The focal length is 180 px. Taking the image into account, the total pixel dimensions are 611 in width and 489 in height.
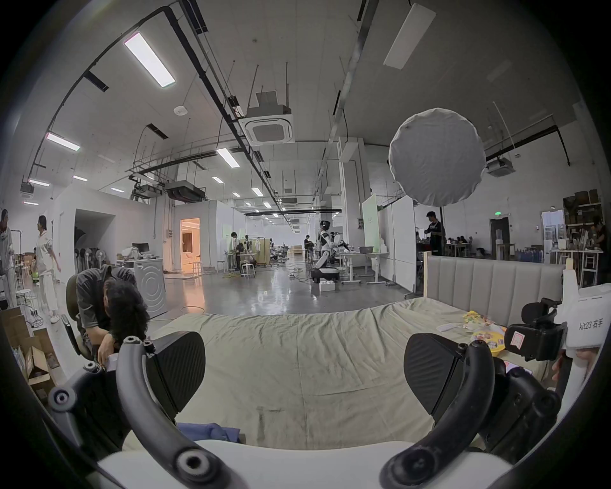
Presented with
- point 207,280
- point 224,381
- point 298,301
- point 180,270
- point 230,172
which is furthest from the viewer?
point 230,172

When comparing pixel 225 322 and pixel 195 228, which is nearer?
pixel 225 322

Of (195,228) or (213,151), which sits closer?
(213,151)

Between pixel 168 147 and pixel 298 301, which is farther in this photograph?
pixel 168 147

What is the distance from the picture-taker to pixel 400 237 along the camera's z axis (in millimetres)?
3258

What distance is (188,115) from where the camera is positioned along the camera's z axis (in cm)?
388.6

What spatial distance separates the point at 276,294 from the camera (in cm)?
367.2

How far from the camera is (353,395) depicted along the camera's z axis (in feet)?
1.431

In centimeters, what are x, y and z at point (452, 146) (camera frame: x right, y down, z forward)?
(108.2, -72.9, 92.1)

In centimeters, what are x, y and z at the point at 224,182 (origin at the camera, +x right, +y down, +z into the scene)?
(-373.9, -289.9, 749.5)

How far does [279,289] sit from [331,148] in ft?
18.562

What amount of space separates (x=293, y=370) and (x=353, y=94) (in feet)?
18.856

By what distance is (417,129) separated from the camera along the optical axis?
97.5 cm

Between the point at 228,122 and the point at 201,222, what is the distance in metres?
4.877

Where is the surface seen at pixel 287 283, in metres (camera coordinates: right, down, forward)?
(-0.479, 1.000, 4.657)

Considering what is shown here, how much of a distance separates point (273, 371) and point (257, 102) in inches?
236.93

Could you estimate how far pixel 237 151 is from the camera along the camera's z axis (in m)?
4.379

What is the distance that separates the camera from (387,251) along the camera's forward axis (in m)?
3.987

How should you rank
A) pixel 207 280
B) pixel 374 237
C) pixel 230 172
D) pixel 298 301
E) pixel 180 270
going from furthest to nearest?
pixel 230 172, pixel 180 270, pixel 207 280, pixel 374 237, pixel 298 301

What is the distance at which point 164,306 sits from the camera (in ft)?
6.871

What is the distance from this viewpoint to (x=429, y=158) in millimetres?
1072

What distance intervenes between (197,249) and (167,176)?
3355mm

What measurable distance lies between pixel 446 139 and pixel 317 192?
7105mm
